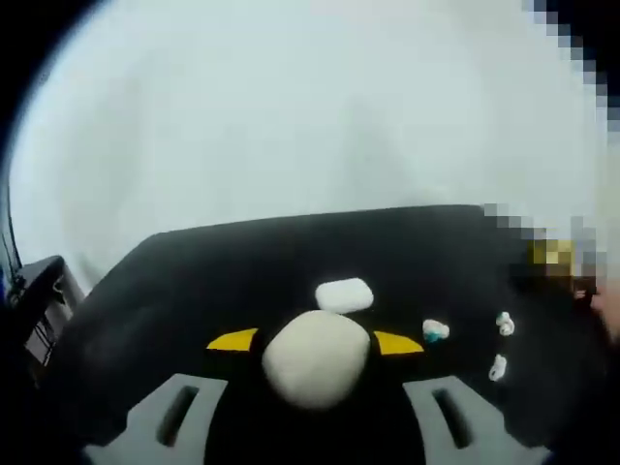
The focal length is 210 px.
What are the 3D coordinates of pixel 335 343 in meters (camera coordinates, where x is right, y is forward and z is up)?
(0.009, 0.090, -0.050)

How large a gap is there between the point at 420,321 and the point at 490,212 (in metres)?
0.67

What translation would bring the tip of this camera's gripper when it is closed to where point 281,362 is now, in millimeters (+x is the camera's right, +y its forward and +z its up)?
(-14, -40, -9)

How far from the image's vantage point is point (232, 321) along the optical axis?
19.0 cm

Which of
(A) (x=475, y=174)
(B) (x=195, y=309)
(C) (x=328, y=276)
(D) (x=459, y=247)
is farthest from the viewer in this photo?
(A) (x=475, y=174)

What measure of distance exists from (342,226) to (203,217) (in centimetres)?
34.9

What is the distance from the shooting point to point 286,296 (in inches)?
8.99

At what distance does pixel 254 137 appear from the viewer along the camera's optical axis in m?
0.42

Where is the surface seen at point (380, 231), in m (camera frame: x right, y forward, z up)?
(0.130, 0.402, 0.017)

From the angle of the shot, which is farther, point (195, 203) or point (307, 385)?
point (195, 203)

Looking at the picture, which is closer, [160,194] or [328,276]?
[328,276]

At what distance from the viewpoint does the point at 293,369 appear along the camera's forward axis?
8.2cm

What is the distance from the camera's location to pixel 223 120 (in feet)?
1.27

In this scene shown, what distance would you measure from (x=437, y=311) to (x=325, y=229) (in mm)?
279

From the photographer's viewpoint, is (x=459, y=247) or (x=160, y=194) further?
(x=160, y=194)

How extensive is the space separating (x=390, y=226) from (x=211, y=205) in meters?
0.43

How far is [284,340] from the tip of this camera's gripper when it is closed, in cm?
3.3

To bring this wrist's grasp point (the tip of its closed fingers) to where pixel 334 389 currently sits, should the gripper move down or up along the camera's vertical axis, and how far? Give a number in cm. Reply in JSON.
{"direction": "down", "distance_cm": 1.9}

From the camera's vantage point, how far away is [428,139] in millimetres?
510

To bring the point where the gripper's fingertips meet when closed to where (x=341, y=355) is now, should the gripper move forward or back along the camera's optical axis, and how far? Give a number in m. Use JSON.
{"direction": "back", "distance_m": 0.038}

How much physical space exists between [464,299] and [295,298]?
206 millimetres

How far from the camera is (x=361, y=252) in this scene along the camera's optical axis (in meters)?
0.32

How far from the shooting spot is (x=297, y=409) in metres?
0.07

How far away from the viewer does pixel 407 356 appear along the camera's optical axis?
0.07 meters

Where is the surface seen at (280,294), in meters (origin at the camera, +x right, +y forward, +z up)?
(-0.042, 0.231, -0.065)

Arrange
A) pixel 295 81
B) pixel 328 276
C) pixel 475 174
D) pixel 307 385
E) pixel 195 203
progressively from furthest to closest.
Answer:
pixel 475 174
pixel 195 203
pixel 295 81
pixel 328 276
pixel 307 385

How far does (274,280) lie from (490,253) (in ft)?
1.28
